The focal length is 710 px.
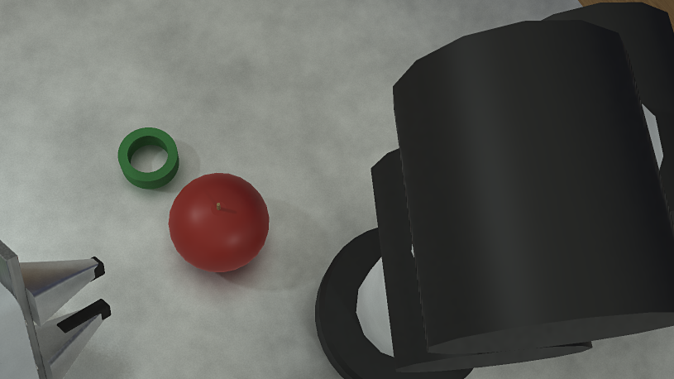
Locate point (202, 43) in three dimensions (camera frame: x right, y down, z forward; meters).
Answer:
(-0.121, -0.131, 0.630)

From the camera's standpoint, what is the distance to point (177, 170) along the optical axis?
0.586 metres

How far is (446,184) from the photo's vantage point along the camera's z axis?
0.265 meters

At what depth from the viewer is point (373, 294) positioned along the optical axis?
469mm

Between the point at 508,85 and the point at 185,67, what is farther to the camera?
the point at 185,67

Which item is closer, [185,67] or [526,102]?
[526,102]

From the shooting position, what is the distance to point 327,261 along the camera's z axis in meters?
0.580

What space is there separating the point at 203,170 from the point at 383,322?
8.49 inches

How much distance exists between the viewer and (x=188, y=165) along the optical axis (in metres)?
0.590

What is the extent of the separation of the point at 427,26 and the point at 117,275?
358mm

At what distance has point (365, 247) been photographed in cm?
55.1

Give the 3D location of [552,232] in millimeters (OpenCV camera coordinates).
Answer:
(73, 14, 240)

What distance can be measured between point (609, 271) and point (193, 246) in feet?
1.103

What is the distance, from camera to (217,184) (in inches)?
20.44

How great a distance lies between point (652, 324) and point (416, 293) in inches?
4.46

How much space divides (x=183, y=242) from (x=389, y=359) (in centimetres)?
17.5

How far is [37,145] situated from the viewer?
1.897ft

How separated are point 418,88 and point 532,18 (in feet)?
1.486

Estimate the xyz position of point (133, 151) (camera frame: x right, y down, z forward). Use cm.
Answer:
(-16.9, -3.1, 58.4)

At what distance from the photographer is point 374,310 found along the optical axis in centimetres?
47.8
